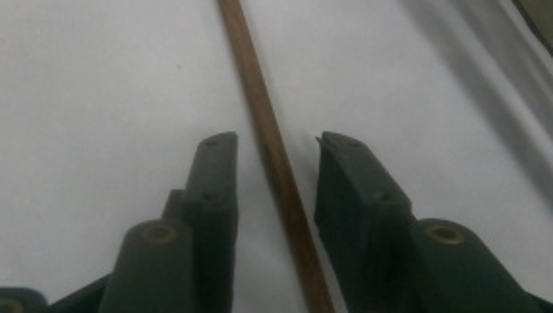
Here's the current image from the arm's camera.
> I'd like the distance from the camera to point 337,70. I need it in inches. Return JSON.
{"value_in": 4.6}
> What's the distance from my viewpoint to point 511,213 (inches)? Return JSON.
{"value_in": 4.7}
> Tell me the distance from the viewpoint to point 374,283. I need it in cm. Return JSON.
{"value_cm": 7.4}
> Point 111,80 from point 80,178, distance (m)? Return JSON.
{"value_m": 0.029}
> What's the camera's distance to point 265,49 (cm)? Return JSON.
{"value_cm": 11.6}
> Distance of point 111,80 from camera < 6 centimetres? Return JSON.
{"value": false}
